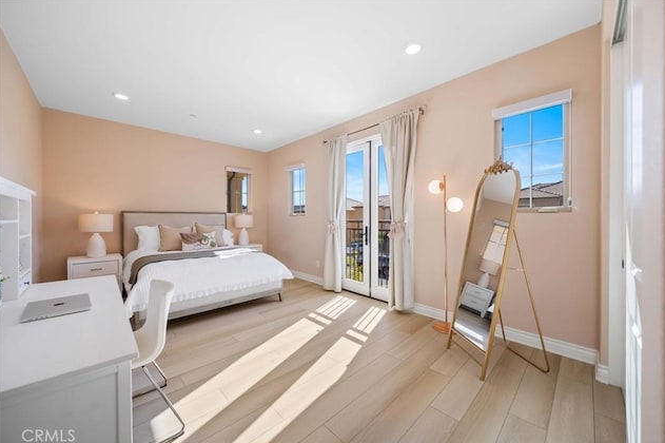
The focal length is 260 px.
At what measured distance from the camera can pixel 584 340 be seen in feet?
6.80

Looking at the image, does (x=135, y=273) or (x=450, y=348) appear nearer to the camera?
(x=450, y=348)

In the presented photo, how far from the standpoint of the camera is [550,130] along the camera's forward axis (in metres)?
2.28

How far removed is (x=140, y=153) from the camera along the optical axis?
14.1 ft

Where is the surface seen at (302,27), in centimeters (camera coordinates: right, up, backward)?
(-24, 155, -206)

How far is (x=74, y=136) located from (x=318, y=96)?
362 centimetres

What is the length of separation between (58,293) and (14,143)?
6.31ft

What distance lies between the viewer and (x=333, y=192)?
4131 millimetres

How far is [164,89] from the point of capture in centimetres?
305

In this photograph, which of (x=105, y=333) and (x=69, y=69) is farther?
(x=69, y=69)

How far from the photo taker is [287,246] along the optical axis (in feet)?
17.4

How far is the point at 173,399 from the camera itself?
1692mm

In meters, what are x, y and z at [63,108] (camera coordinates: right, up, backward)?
(-3.72, 1.57, -3.57)

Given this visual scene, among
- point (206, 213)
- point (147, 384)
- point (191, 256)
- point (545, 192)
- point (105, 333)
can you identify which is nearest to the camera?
point (105, 333)

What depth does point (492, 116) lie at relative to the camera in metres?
2.53

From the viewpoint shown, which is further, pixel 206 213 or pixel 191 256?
pixel 206 213

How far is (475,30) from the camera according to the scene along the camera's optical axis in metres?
2.09

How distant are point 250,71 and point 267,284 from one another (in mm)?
2546

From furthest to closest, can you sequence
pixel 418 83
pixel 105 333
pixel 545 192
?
pixel 418 83 > pixel 545 192 > pixel 105 333

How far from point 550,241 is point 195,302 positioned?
358cm

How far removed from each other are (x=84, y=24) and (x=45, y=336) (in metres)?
2.38

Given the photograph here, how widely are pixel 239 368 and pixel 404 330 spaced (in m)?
1.61

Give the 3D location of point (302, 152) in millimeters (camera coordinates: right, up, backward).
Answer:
(-556, 1307, -4875)
